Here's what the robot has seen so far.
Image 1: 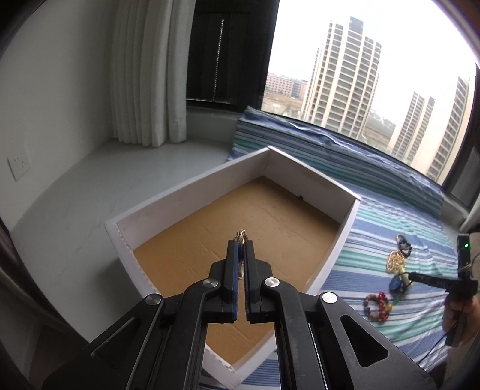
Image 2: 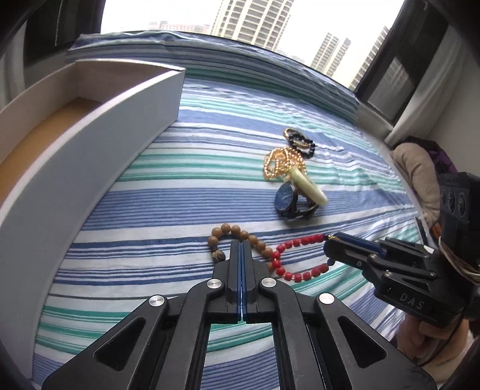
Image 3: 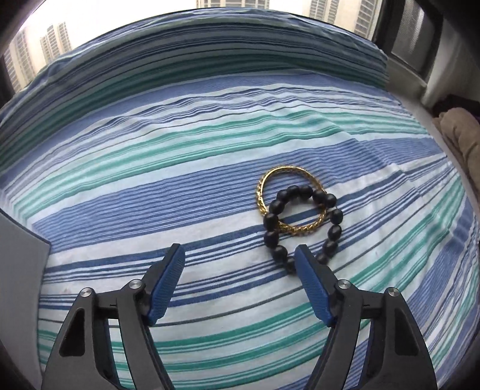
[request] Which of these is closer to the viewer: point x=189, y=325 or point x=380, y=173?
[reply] point x=189, y=325
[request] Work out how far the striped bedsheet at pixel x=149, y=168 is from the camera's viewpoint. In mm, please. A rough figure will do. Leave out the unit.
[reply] 170
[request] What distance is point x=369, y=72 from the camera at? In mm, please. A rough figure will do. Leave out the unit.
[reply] 332
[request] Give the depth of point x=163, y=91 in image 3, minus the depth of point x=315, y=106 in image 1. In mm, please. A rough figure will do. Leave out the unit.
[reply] -460
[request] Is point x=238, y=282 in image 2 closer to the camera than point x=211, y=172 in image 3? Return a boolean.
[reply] True
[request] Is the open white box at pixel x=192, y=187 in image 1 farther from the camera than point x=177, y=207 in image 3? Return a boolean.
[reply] True
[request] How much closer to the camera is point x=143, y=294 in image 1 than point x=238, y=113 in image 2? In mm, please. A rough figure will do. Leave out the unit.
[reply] 201
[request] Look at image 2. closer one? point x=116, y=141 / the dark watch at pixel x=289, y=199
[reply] point x=116, y=141
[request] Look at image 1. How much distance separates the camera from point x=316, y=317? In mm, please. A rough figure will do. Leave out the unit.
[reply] 62
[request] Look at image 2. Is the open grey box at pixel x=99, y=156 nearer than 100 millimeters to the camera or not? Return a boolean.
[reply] False
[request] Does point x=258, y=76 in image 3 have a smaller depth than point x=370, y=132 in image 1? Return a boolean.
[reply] True
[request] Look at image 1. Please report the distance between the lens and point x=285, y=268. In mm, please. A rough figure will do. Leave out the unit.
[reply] 352
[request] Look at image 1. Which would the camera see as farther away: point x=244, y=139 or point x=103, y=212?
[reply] point x=244, y=139
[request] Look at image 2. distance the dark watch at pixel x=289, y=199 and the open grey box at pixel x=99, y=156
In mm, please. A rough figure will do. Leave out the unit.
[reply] 228
